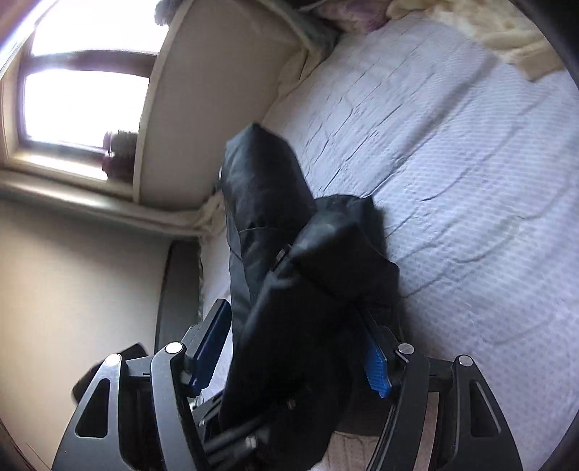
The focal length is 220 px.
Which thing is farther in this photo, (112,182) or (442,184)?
(112,182)

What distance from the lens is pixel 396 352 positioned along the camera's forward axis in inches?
2.75

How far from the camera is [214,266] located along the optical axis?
960 millimetres

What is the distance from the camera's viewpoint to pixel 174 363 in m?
0.07

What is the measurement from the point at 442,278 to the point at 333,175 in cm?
23.3

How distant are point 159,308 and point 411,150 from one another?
129.5 cm

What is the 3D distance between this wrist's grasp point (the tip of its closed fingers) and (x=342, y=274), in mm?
51

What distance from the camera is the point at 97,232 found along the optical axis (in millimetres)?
1087

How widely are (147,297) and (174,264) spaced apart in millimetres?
266

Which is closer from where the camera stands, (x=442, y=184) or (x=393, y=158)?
(x=442, y=184)

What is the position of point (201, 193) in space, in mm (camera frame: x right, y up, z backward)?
(-451, 288, -1101)

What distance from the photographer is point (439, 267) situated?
0.16m

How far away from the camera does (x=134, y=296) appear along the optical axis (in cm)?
105.5

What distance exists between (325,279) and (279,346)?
34 mm

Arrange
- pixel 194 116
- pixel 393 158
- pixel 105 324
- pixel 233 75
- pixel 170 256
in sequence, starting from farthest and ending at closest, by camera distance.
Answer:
1. pixel 170 256
2. pixel 105 324
3. pixel 194 116
4. pixel 233 75
5. pixel 393 158

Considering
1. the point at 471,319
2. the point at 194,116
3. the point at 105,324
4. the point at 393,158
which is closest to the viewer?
the point at 471,319

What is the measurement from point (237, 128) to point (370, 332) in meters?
0.96

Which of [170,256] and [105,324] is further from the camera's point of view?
[170,256]

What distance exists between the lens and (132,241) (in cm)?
119.0

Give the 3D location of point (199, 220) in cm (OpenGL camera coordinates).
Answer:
(-46.0, 14.3, -112.2)

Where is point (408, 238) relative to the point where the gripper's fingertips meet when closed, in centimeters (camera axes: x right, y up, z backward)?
(11.8, 4.6, -6.6)

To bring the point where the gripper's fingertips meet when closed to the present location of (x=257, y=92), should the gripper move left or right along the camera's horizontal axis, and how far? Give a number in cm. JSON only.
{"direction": "left", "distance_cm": 11.3}

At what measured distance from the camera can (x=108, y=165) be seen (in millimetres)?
888

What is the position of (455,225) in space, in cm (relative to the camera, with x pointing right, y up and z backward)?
(14.2, 1.9, -15.0)

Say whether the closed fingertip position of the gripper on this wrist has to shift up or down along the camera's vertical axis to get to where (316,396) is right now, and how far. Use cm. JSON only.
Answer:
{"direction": "down", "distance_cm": 3.9}

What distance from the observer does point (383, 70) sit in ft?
0.82

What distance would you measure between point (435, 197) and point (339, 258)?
0.15 meters
